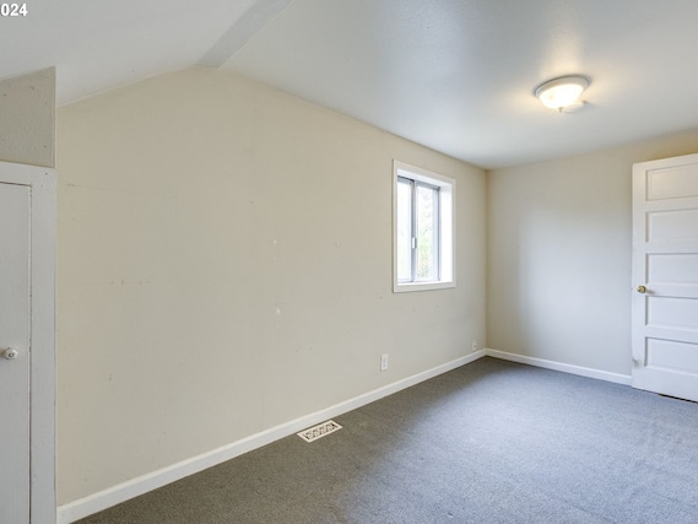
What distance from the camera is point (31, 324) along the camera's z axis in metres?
1.23

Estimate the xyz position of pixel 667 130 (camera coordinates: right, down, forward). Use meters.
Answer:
(2.73, -1.12, 2.96)

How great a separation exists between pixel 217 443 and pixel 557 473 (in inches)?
76.5

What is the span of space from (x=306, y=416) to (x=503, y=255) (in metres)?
3.01

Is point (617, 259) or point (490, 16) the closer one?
point (490, 16)

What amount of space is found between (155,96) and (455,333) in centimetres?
338

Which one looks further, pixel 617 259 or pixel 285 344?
pixel 617 259

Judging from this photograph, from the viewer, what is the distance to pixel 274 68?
6.81ft

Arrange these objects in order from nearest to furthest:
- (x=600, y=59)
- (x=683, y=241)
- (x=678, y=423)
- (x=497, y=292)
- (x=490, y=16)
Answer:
1. (x=490, y=16)
2. (x=600, y=59)
3. (x=678, y=423)
4. (x=683, y=241)
5. (x=497, y=292)

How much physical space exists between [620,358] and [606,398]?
24.1 inches

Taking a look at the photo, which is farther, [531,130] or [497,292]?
[497,292]

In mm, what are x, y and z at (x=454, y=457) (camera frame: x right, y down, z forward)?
(643, 1184, 2153)

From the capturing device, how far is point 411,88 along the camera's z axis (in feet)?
7.45

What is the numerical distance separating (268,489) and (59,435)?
3.23 feet

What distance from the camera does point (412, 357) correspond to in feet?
11.1

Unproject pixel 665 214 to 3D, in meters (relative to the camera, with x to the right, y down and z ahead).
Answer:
(2.82, -0.43, 3.08)

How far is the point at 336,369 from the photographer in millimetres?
2729

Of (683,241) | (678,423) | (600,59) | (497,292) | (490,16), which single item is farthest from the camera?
(497,292)

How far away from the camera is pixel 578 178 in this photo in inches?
144

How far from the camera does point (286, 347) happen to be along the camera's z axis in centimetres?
242

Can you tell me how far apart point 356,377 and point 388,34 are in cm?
232

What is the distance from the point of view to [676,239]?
3.02 metres

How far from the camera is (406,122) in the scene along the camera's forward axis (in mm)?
2859
